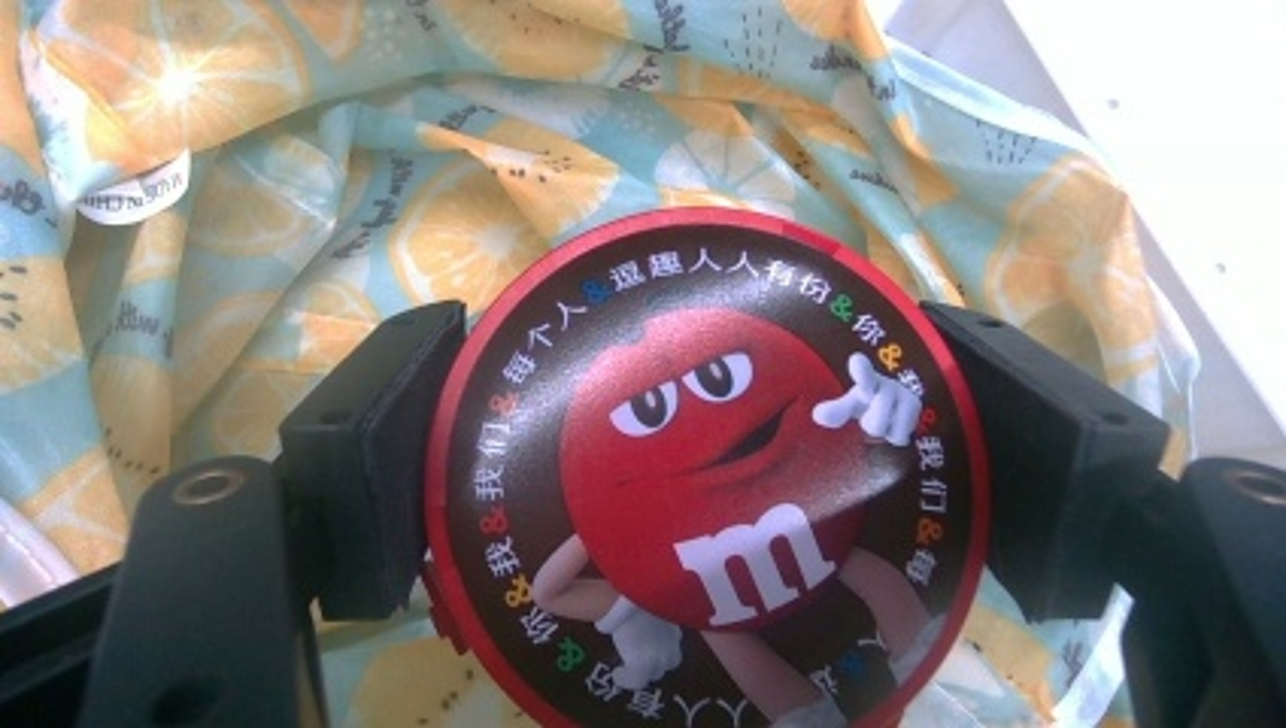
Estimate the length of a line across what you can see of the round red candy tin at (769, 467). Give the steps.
True span ≈ 7.0 cm
Opposite edges: (429, 467), (984, 467)
Apparent span = 984 − 429 = 555 px
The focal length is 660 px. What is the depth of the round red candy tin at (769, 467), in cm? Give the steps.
Distance = focal length × true span ÷ apparent span = 660 × 7.0 ÷ 555 = 8.3 cm
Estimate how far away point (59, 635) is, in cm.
6.2
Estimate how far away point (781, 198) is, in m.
0.18
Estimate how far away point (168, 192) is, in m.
0.12
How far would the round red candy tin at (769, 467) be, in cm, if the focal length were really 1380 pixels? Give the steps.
Distance = focal length × true span ÷ apparent span = 1380 × 7.0 ÷ 555 = 17.4 cm
